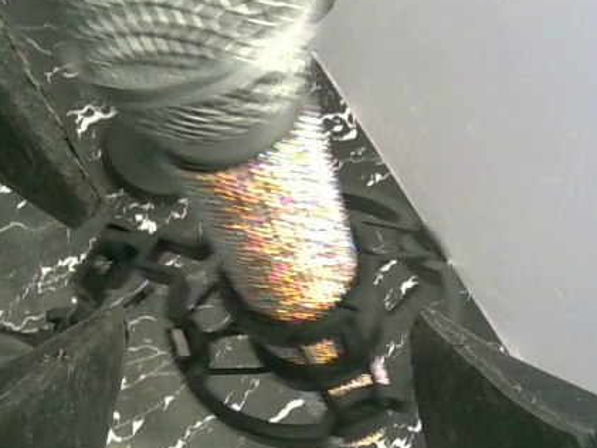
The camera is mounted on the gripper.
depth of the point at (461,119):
621 mm
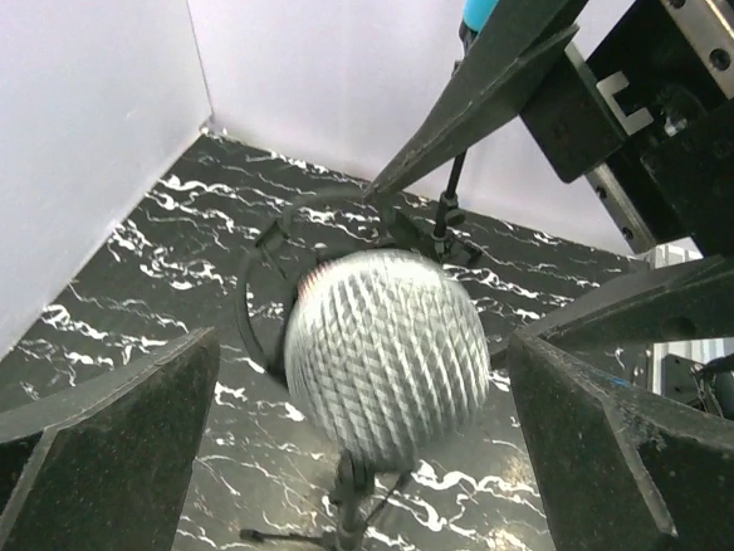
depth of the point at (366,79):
684 mm
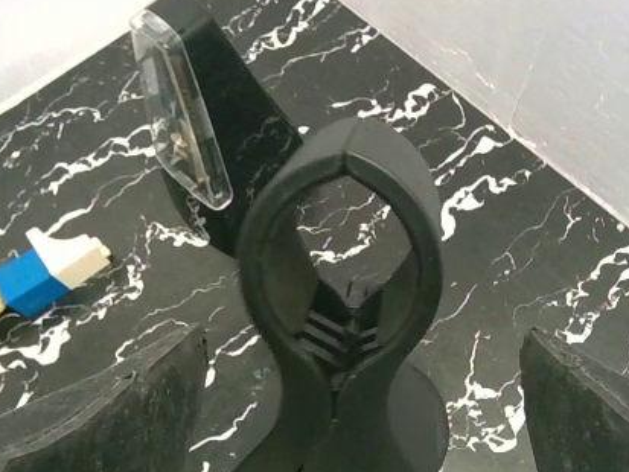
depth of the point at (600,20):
387 mm
